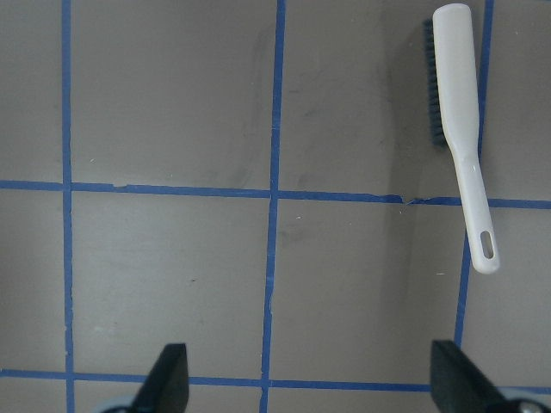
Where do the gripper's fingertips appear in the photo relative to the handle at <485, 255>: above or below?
below
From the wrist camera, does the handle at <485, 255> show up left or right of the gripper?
right
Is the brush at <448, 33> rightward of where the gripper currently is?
yes
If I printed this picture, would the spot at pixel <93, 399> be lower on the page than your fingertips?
yes
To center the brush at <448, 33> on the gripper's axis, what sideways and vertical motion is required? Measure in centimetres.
16.2 cm right and 21.1 cm up
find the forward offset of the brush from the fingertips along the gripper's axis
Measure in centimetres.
26.4 cm
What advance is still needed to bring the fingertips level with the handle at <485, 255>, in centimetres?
24.1 cm
